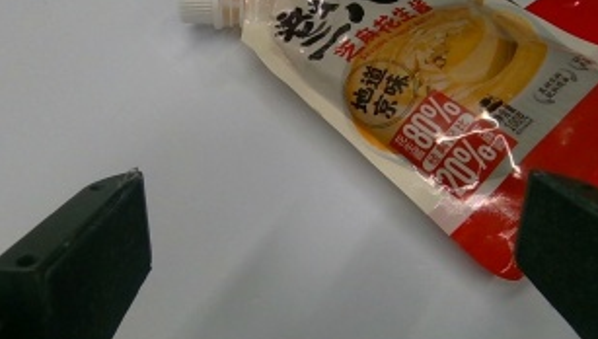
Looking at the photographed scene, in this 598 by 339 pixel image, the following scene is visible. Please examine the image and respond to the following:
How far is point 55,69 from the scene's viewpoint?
7.34 inches

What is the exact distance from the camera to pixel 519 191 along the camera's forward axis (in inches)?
4.75

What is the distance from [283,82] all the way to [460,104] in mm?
68

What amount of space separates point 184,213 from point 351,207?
5.7 cm

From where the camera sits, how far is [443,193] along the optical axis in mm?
129

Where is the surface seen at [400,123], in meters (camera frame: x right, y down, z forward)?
(0.032, -0.015, 0.136)

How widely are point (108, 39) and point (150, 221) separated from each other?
97mm

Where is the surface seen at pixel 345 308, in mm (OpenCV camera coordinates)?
(14, 41, 125)

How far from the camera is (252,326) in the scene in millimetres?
126

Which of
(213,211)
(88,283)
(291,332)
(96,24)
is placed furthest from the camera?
(96,24)

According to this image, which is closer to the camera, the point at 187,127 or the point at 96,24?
the point at 187,127

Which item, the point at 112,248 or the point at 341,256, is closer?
the point at 112,248

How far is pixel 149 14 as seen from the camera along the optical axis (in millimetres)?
196

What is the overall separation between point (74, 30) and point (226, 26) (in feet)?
0.257

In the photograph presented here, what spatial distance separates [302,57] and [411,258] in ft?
0.265

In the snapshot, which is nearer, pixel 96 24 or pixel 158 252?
pixel 158 252

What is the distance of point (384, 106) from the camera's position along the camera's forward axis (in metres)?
0.139

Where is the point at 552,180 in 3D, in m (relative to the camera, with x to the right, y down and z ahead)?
(0.049, 0.002, 0.083)

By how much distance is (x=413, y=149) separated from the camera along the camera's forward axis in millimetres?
134

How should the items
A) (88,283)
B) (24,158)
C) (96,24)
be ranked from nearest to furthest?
(88,283) → (24,158) → (96,24)

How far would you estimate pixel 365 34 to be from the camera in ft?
0.503

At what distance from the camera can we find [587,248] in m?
0.074

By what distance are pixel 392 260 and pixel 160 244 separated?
0.076 metres
